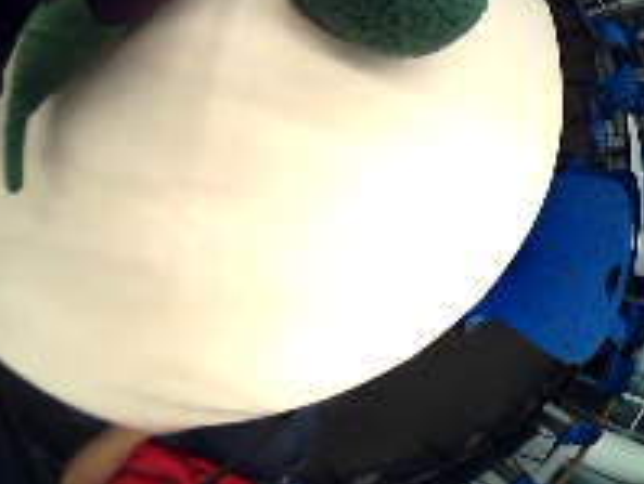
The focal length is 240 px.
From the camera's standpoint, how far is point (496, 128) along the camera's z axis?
204 mm

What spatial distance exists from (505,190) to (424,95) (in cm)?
13.6

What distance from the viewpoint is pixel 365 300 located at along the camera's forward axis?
16.9cm

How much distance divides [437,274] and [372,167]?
10.3 centimetres

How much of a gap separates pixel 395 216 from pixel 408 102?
0.288 feet

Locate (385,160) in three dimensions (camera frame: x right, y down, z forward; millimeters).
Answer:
(44, -56, 161)

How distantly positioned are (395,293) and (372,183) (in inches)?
3.25

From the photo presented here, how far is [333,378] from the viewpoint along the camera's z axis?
0.168 meters

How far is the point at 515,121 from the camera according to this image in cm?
21.7

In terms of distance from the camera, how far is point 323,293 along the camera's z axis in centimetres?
15.7

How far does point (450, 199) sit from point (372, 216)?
77 mm

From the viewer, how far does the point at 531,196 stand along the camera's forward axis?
0.239m

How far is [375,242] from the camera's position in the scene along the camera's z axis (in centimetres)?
16.6

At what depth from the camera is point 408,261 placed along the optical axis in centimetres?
17.8

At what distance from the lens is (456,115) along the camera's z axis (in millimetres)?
183

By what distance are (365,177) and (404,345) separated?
138 mm

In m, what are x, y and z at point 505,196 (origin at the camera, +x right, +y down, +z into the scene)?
(0.193, -0.047, 0.217)

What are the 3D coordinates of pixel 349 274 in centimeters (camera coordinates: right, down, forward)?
(1.8, 2.2, 16.2)
